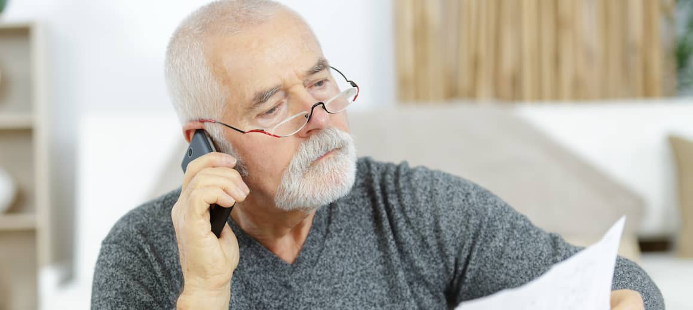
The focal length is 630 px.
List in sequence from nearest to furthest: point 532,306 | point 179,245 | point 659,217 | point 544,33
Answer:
1. point 532,306
2. point 179,245
3. point 659,217
4. point 544,33

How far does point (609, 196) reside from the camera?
182 cm

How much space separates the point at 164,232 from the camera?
1110 millimetres

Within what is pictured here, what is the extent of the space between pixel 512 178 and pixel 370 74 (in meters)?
1.12

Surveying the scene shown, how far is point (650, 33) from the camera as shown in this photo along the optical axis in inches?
101

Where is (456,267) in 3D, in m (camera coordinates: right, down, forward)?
(0.20, 0.20, 1.13)

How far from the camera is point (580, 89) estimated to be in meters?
2.62

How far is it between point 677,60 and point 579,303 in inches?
90.7

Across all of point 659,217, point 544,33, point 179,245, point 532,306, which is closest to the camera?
point 532,306

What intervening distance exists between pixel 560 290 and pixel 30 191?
271 centimetres

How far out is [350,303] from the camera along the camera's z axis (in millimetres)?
1069

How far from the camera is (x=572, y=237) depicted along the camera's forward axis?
5.71ft

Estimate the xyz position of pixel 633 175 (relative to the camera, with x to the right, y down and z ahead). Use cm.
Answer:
(89, 6, 194)

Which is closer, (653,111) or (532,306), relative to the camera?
(532,306)

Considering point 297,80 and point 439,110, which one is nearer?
point 297,80

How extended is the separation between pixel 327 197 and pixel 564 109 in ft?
4.23

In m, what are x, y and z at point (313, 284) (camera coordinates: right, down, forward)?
(-0.06, 0.22, 1.07)

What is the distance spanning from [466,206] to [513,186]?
28.9 inches

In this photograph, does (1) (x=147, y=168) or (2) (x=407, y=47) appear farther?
(2) (x=407, y=47)

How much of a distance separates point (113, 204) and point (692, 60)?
7.89 feet

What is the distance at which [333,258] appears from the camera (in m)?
1.10

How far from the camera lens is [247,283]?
3.53 ft

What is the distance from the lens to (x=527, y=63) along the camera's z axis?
2.60 m
